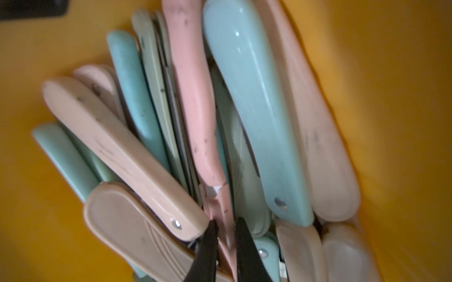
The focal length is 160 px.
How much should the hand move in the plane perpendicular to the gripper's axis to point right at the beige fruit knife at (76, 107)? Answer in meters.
left: 0.064; up: 0.069
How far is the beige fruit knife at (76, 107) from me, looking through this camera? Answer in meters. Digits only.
0.068
